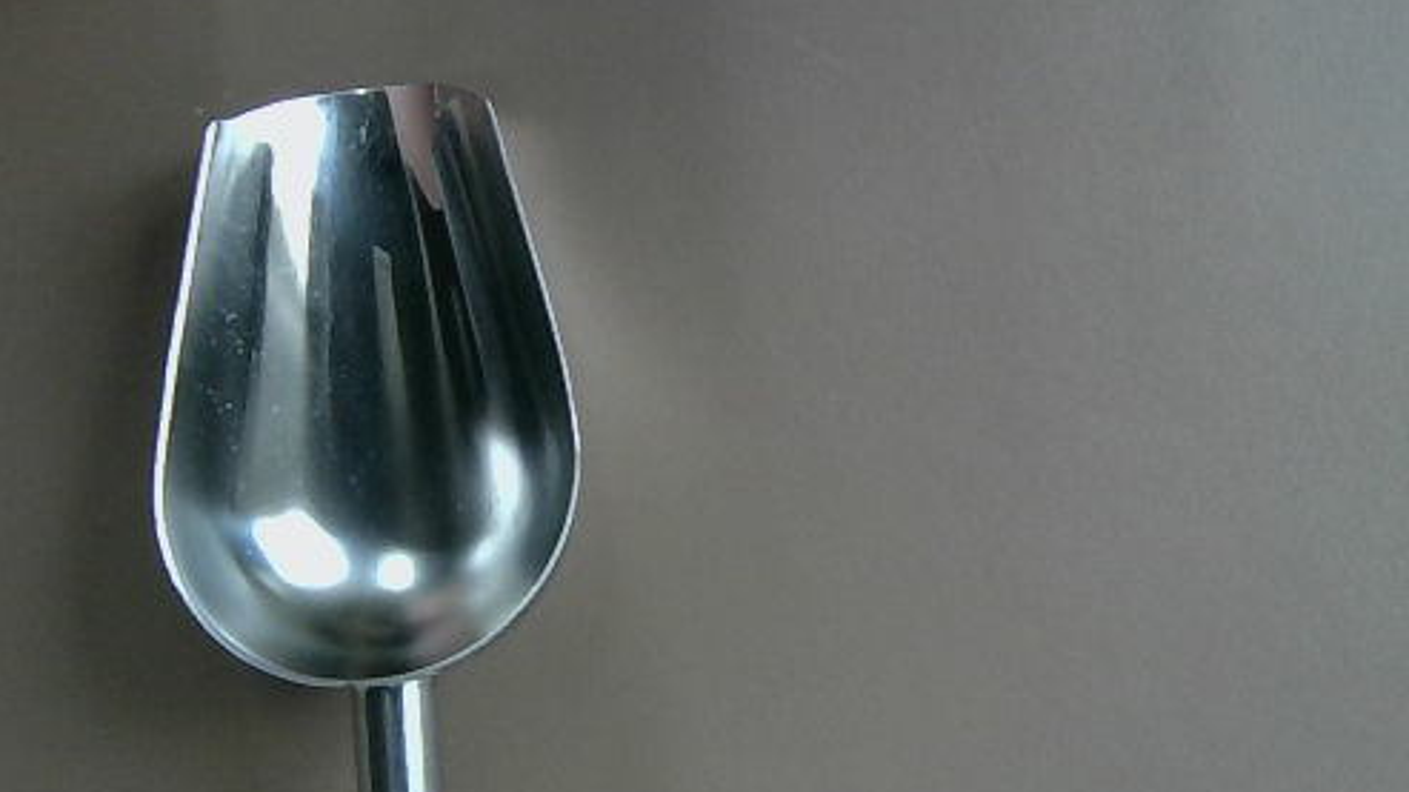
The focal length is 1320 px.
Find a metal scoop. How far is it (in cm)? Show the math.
Position in the image: (375, 418)
Edges: (184, 603), (533, 603)
Span in pixels = 533 - 184 = 349 px
True span: about 7.7 cm
Distance = focal length * true span / span in pixels = 1320 * 7.7 / 349 = 29.1 cm
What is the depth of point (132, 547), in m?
0.337
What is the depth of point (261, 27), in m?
0.331
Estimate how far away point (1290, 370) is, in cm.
32.6
